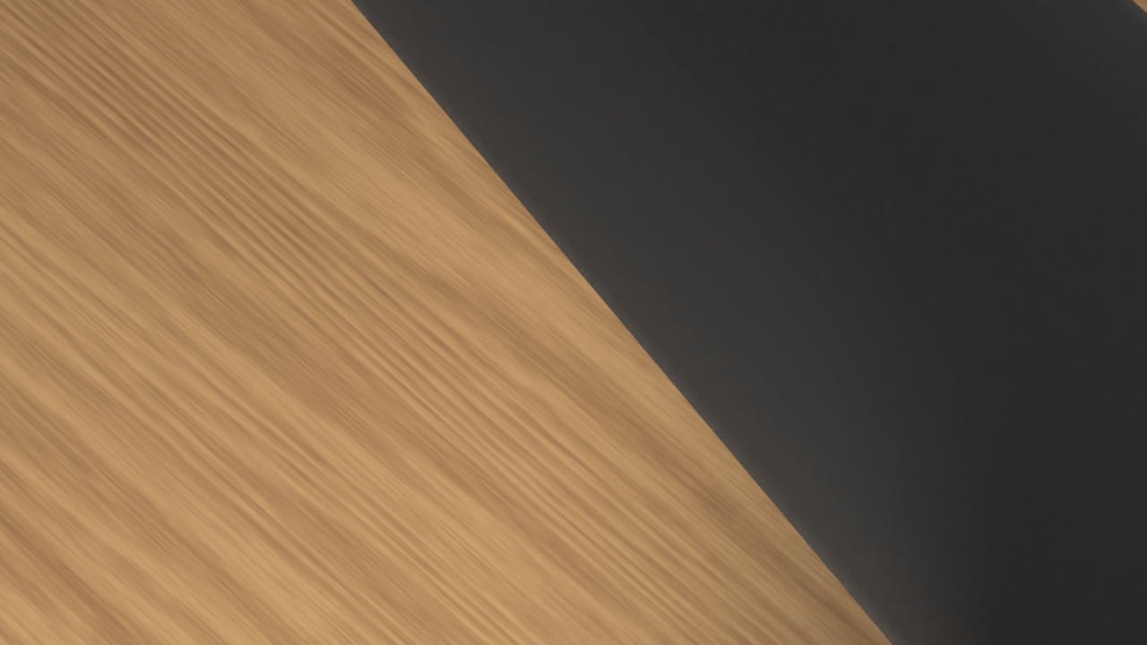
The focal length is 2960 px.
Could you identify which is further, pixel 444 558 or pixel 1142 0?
pixel 1142 0

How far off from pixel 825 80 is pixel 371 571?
527 mm

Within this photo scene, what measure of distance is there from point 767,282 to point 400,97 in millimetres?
598

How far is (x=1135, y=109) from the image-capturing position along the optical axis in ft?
0.95

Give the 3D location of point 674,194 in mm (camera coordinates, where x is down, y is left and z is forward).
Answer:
(-13, -10, 307)

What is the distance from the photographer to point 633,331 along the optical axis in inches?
13.08

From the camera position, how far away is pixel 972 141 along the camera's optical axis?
0.941ft

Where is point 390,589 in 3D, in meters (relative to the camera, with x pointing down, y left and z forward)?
(0.073, 0.050, 0.807)

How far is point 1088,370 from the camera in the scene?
27.1 centimetres

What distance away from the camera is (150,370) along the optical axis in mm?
840

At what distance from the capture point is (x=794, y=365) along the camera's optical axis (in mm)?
293

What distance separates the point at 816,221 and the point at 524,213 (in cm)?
57.6

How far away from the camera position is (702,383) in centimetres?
31.1

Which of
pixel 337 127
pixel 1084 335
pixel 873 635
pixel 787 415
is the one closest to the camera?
pixel 1084 335

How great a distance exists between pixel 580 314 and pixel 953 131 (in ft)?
1.85

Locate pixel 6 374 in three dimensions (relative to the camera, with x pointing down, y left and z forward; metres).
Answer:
(0.015, 0.161, 0.839)

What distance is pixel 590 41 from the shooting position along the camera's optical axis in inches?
12.50

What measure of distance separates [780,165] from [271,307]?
565 millimetres

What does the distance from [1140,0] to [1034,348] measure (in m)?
0.65

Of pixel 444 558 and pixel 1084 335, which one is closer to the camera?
pixel 1084 335

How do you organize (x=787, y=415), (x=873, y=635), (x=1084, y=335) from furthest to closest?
(x=873, y=635) > (x=787, y=415) > (x=1084, y=335)

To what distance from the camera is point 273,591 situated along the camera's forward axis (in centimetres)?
80.6

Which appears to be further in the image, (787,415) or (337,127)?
(337,127)
